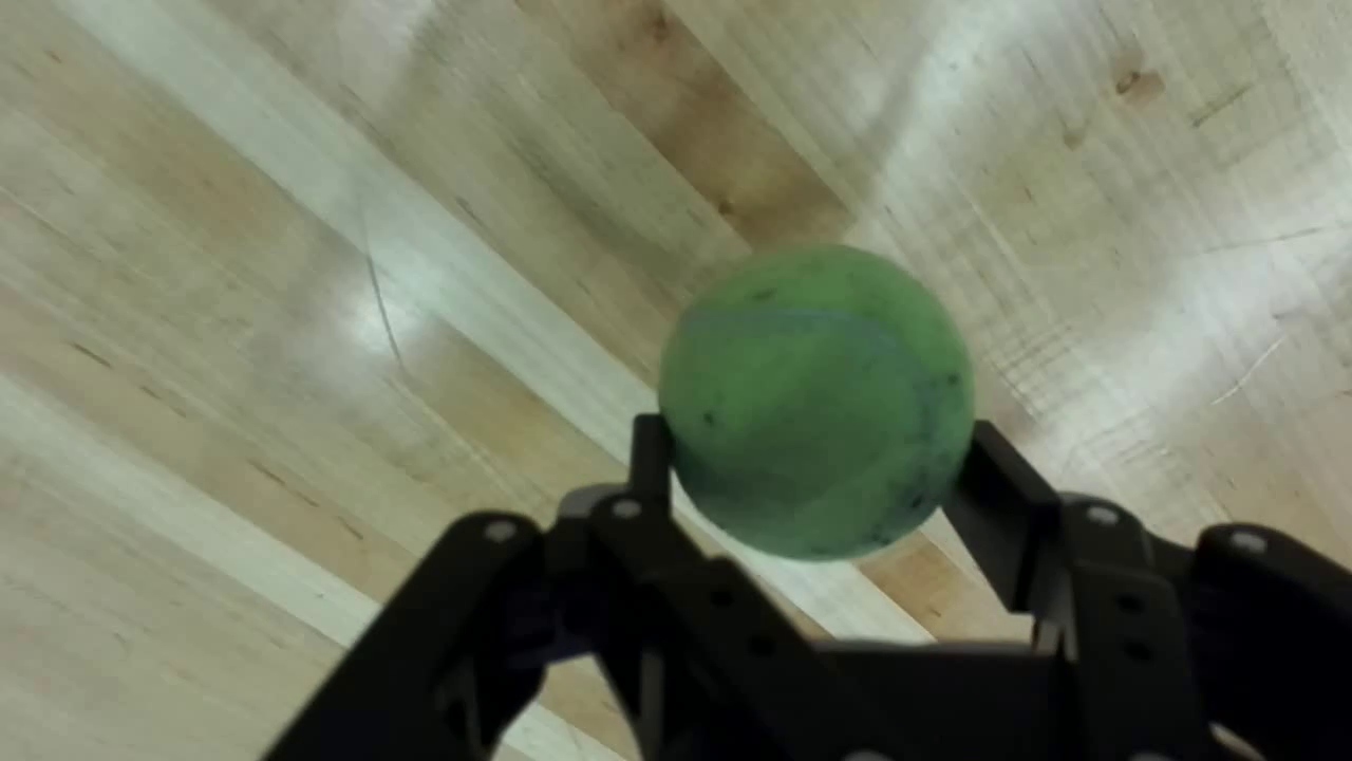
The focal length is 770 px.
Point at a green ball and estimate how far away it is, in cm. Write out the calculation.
Pixel: (819, 392)
Edge pixels: (779, 251), (860, 556)
Apparent size = √((860 - 779)² + (556 - 251)²) = 316 px
True size ≈ 6.3 cm
Depth = focal length · true size / apparent size = 770 · 6.3 / 316 = 15.4 cm
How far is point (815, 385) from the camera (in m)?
0.141
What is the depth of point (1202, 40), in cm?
20.0
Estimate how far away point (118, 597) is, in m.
0.271
